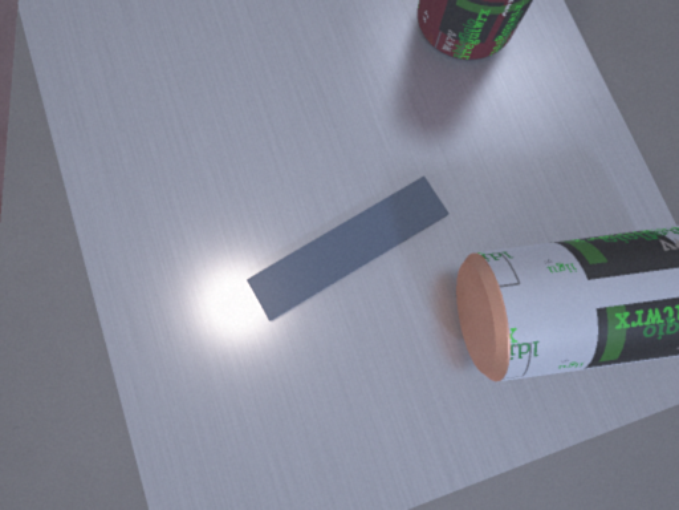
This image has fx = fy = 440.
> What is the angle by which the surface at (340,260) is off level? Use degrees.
0°
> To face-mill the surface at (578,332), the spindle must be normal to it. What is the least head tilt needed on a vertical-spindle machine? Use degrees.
23°
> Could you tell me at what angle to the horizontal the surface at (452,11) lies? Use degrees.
90°
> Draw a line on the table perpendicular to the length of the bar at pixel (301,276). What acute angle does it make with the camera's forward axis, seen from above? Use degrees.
31°
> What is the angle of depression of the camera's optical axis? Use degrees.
80°
